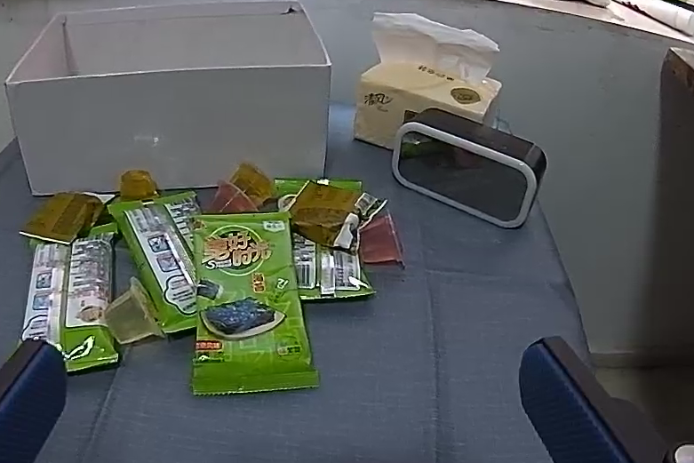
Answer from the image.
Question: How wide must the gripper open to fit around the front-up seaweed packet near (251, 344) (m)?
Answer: 0.068 m

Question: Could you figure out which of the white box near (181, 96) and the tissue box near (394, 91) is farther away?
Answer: the tissue box

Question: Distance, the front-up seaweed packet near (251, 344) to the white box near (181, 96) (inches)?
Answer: 8.7 in

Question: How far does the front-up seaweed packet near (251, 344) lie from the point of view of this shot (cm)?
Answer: 33.2 cm

